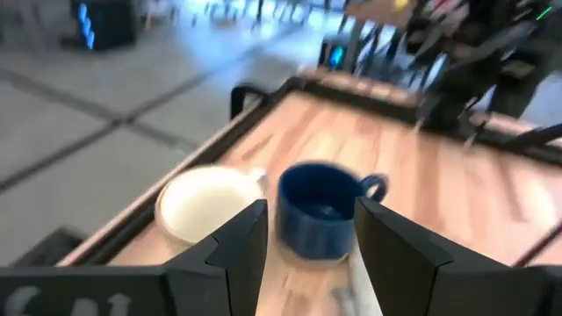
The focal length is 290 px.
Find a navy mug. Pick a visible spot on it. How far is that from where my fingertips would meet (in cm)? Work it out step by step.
Where the fingertips would meet: at (310, 210), depth: about 11.0 cm
Navy mug: at (319, 192), depth: about 37.0 cm
Forward = object depth - fingertip depth = 37.0 - 11.0 = 26.0 cm
Right of the fingertips: about 3.6 cm
Down from the fingertips: about 2.3 cm
Total distance = sqrt(forward^2 + right^2 + down^2) = sqrt(26.0^2 + 3.6^2 + 2.3^2) = 26.3 cm
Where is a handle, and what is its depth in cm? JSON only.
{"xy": [375, 180], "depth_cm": 35.7}
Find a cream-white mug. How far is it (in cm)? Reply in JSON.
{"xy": [205, 196], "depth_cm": 25.3}
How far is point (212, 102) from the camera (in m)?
2.279
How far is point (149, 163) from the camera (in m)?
1.637
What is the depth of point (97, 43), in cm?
265.0
